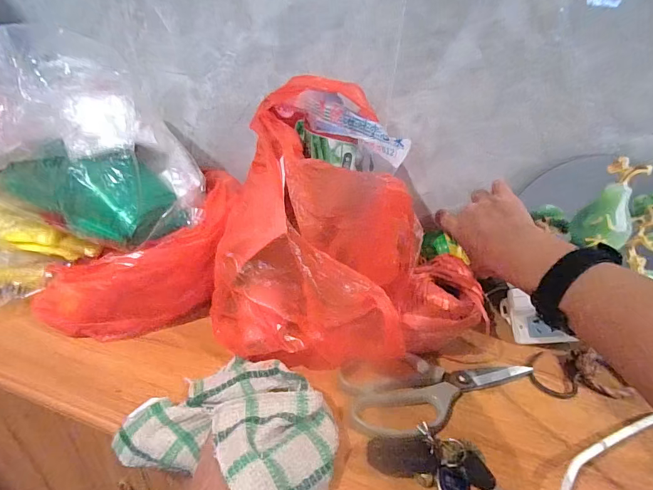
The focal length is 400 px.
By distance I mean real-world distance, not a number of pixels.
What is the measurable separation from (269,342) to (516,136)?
35.1cm

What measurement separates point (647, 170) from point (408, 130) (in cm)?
25.4

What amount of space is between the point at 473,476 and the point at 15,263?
1.650 feet

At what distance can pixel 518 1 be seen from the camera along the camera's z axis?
14.97 inches

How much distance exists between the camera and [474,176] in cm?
48.2

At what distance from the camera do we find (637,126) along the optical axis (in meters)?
0.404

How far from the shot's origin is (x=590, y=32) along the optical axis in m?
0.374

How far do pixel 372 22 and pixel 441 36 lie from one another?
7.6cm

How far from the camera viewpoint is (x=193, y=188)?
0.474m

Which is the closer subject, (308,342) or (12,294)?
(308,342)

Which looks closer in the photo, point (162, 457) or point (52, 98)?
point (162, 457)

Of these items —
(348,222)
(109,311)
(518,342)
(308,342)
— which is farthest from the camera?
(518,342)

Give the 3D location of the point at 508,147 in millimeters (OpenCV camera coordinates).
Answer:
(209, -112, 455)

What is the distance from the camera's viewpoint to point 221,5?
474mm

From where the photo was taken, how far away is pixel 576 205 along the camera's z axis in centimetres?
43.5

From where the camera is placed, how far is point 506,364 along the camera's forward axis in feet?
1.394

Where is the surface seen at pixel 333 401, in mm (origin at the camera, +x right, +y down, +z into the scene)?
(6, 150, 377)

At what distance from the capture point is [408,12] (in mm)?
415

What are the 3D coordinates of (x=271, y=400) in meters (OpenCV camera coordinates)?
(-0.047, 0.132, 0.336)

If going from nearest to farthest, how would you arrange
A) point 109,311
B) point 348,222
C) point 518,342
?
point 348,222 → point 109,311 → point 518,342

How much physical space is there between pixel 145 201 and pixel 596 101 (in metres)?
0.471

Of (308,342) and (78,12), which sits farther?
(78,12)

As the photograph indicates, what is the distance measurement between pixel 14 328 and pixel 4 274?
0.207ft
